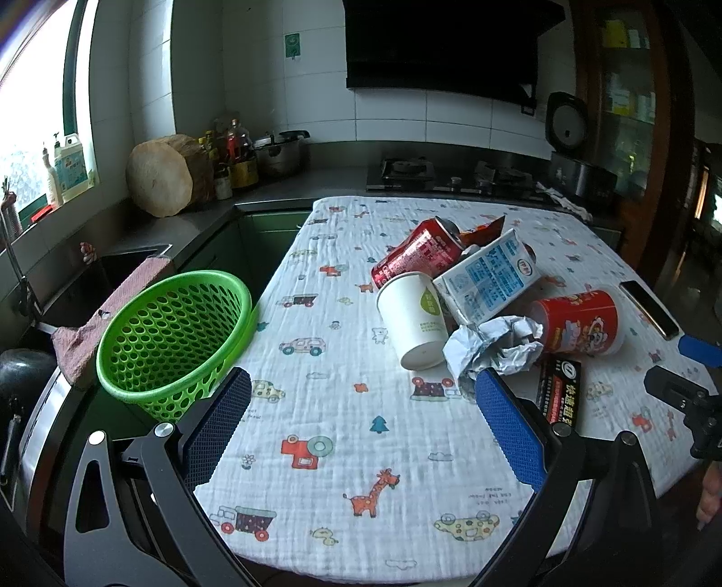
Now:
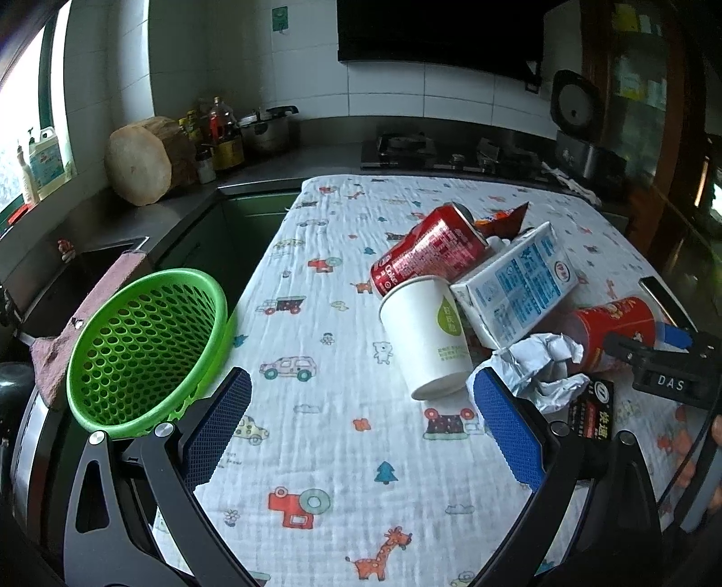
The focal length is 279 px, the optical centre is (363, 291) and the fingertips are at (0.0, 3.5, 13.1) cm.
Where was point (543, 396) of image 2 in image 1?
[504, 358]
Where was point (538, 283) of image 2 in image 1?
[503, 276]
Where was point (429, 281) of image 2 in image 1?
[415, 275]
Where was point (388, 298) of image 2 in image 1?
[383, 290]
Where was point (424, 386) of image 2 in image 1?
[409, 355]
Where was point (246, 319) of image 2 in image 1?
[267, 310]
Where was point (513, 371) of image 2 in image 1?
[476, 337]
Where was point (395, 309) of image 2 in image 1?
[388, 297]
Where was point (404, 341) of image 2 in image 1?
[394, 320]
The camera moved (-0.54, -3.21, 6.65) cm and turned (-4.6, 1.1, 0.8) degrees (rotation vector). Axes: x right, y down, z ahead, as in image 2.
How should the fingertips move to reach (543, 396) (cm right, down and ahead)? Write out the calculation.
Match in image 1: (504, 358)
Lens distortion: too large to triangulate
Estimated depth ≈ 14.9 cm
Right of the camera ≈ 12.1 cm
Down from the camera ≈ 7.0 cm
From the fingertips = (right, down, depth) - fingertips = (12.1, 7.0, 14.9) - (0.0, 3.5, 13.1) = (12.1, 3.5, 1.8) cm
Between the fingers? no
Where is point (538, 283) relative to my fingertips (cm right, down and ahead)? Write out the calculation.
Match in image 1: (503, 276)
Lens distortion: too large to triangulate
Estimated depth ≈ 19.6 cm
Right of the camera ≈ 14.3 cm
Down from the camera ≈ -0.7 cm
From the fingertips = (right, down, depth) - fingertips = (14.3, -0.7, 19.6) - (0.0, 3.5, 13.1) = (14.3, -4.2, 6.5) cm
Between the fingers? no
